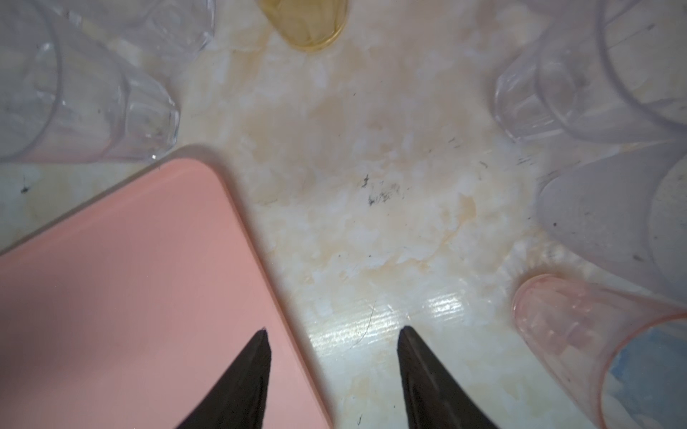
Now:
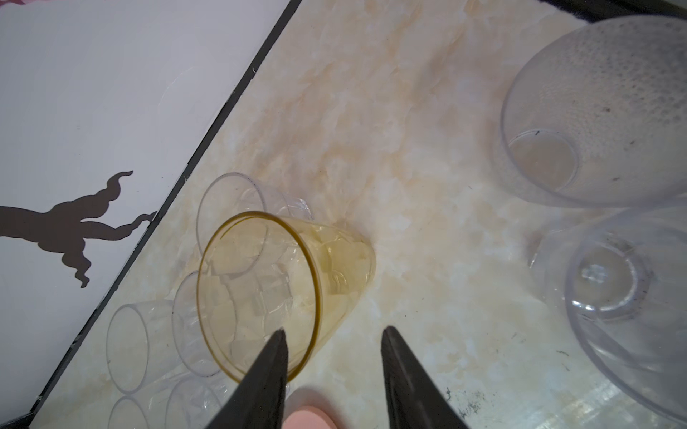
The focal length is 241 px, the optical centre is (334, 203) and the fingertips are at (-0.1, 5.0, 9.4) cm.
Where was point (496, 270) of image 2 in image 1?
[467, 74]
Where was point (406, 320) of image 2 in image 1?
[353, 99]
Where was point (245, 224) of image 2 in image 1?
out of view
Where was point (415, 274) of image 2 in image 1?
[384, 52]
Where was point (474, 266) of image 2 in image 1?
[449, 63]
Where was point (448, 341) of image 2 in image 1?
[387, 131]
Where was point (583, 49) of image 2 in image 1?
out of view
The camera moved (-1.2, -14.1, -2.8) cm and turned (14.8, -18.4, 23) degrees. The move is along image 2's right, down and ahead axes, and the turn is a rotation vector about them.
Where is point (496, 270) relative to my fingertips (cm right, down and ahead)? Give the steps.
In image 1: (467, 74)
Lens distortion: small
Without the rotation = (467, 74) rotated by (-14.8, 18.4, -23) degrees = (501, 68)
Shift in y = 68 - 270 = -202 px
Pixels from centre = 68 - 203 = -135 px
Depth = (focal length * move down - pixels from centre * move ahead) / shift = (241 * (-14.1) - (-135) * (-2.8)) / (-202) = (-3398.1 - 378) / (-202) = -3776.1 / (-202) = 18.7 cm
Right of the camera ~ 12.6 cm
Down from the camera ~ 4.8 cm
From the fingertips = (right, down, depth) - fingertips = (12.6, 4.8, 18.7) - (-0.1, 5.0, 9.4) = (12.7, -0.2, 9.3) cm
Between the fingers? no
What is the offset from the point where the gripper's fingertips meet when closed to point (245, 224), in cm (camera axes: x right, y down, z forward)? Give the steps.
In image 1: out of view, so can't triangulate
Depth by eye ~ 13.9 cm
Right of the camera = (x - centre x) * depth / focal length = (245 - 334) * 13.9 / 241 = -5.1 cm
Down from the camera = (y - centre y) * depth / focal length = (224 - 203) * 13.9 / 241 = 1.2 cm
From the fingertips = (right, down, depth) - fingertips = (-5.1, 1.2, 13.9) - (-0.1, 5.0, 9.4) = (-5.0, -3.8, 4.5) cm
Between the fingers? no
